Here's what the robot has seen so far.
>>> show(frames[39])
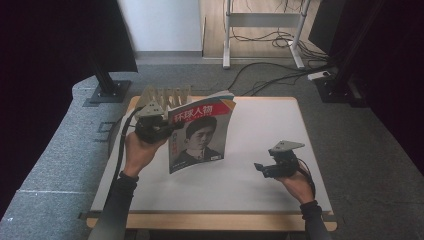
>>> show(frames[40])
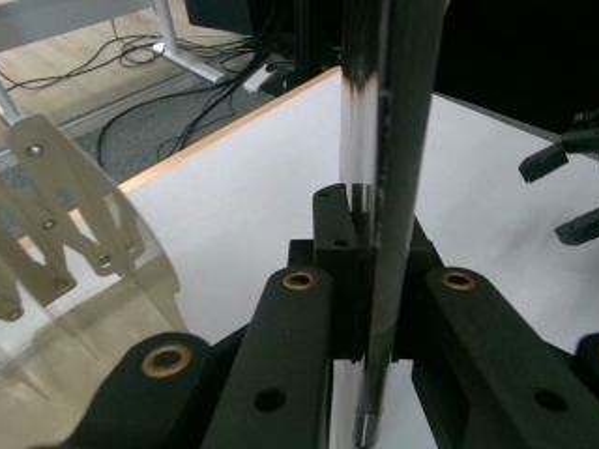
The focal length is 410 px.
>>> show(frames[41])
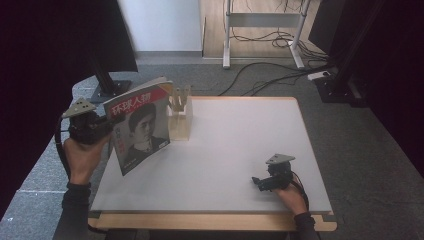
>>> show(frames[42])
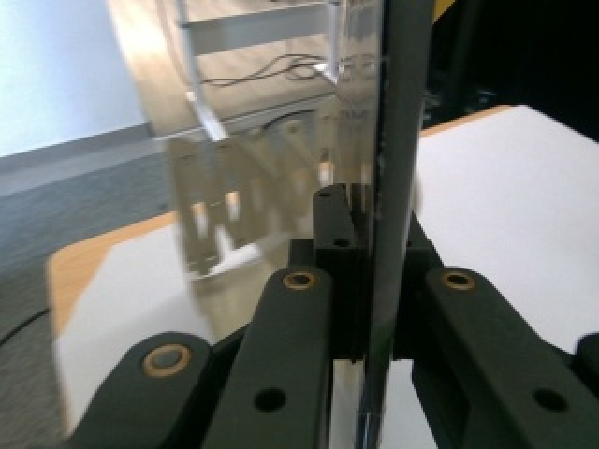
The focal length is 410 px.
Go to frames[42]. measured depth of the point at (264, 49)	253.8 cm
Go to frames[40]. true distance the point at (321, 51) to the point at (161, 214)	147.0 cm
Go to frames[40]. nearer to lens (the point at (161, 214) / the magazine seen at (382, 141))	the magazine seen at (382, 141)
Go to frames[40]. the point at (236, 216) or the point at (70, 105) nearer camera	the point at (236, 216)
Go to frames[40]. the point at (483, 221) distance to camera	41.2 cm
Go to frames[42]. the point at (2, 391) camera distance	103.5 cm
